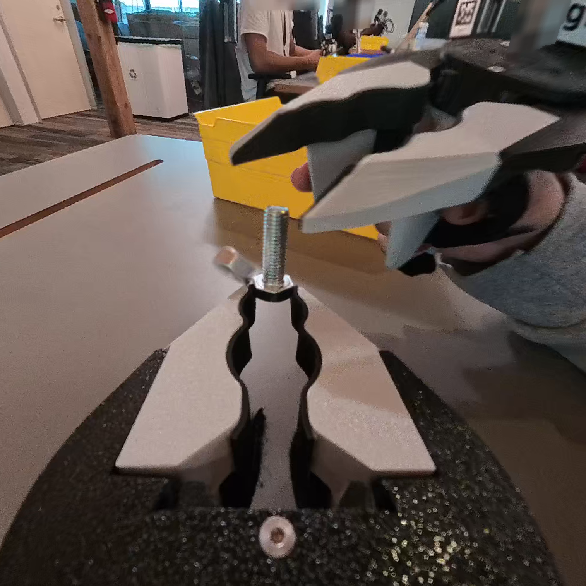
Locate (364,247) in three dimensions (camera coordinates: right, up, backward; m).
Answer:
(0.081, 0.048, -0.371)

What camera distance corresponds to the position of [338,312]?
27.5 centimetres

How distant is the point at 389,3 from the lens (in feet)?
17.24

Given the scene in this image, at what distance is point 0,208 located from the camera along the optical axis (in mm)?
386

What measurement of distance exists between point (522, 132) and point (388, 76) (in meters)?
0.06

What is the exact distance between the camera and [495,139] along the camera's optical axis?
0.11 m

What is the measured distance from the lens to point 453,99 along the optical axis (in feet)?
0.52

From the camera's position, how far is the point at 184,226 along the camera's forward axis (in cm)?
38.5

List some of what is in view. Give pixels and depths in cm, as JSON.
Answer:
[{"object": "silver bolt", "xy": [275, 244], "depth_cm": 12.1}, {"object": "yellow bin", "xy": [252, 174], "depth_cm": 40.7}, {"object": "grey sleeve", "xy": [565, 290], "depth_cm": 20.3}, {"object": "grey table", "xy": [23, 331], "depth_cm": 22.4}, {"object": "silver nut", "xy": [232, 263], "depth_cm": 30.4}]

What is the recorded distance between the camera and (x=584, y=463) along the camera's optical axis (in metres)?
0.18

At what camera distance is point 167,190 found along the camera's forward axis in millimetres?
474

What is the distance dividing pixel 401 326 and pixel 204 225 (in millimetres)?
260

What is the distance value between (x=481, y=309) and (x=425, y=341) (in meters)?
0.08

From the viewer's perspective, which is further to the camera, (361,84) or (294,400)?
(294,400)

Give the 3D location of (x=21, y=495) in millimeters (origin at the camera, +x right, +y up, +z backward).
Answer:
(-135, -101, -138)

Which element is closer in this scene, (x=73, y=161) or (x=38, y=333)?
(x=38, y=333)

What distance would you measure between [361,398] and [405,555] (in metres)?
0.04

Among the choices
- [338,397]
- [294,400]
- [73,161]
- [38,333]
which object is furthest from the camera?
[73,161]
